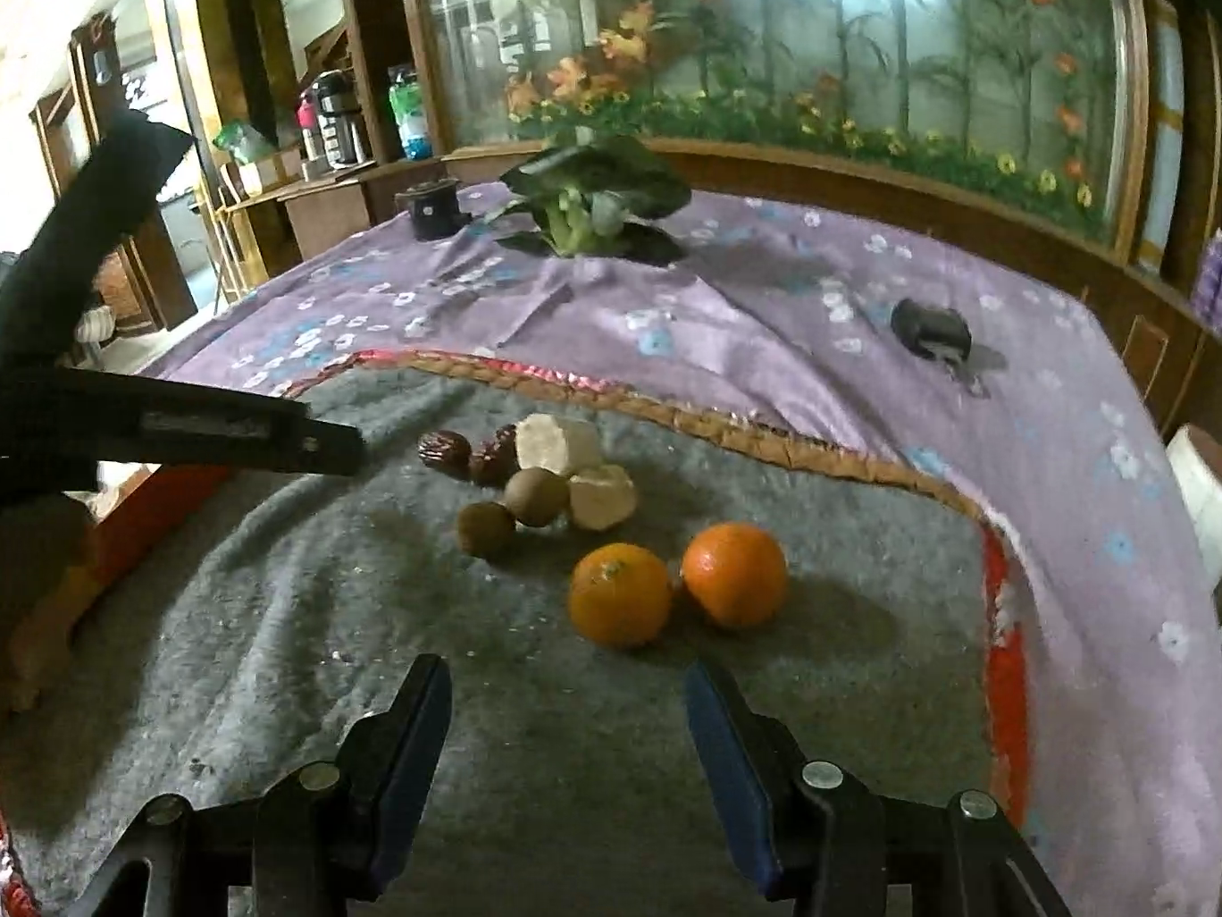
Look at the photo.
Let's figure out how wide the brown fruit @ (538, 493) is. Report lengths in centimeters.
2.4 cm
